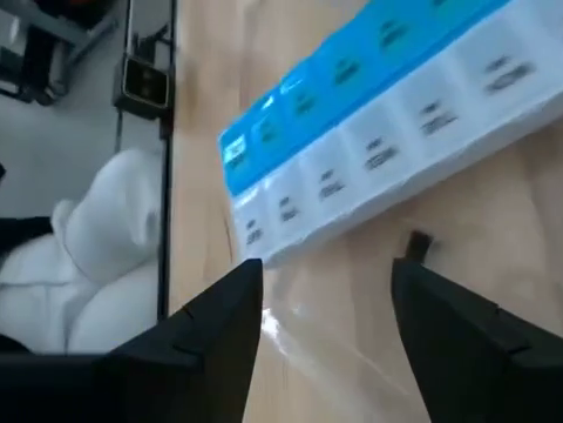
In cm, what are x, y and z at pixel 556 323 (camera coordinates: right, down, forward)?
(10.8, 4.4, 14.4)

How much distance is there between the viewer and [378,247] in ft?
0.68

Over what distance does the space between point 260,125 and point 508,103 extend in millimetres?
124

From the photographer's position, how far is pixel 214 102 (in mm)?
341

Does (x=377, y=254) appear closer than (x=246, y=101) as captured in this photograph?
Yes

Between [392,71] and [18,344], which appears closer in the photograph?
[392,71]

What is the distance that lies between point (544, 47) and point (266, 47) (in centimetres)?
21.9

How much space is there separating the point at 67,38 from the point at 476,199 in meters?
3.60

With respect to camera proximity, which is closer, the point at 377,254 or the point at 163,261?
the point at 377,254

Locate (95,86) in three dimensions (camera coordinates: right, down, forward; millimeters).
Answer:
(-1259, -849, 2622)

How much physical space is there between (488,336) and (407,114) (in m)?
0.11

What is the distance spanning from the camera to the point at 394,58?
0.16 metres

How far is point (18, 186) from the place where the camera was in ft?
10.98

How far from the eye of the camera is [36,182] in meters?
3.05

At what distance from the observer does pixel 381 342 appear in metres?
0.20

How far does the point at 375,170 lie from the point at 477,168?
57mm

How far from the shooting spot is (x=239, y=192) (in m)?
0.22

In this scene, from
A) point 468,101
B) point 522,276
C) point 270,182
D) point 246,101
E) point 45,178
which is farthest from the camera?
point 45,178

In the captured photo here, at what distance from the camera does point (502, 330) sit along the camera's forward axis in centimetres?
6.3

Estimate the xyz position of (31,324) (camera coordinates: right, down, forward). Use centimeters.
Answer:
(-38.3, 17.3, 59.5)

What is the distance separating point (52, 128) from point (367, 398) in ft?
11.62

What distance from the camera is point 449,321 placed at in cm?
7.7

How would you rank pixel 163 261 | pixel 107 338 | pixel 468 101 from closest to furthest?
pixel 468 101
pixel 163 261
pixel 107 338
